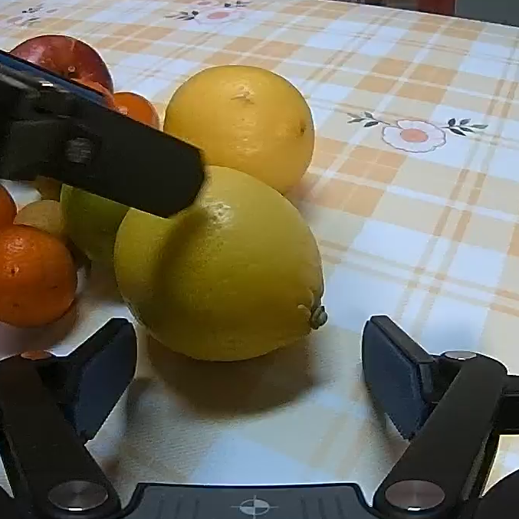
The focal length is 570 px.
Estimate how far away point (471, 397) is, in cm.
8.0
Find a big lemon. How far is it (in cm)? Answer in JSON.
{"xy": [225, 279], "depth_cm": 12.8}
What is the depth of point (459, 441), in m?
0.07
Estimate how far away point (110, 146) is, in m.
0.12
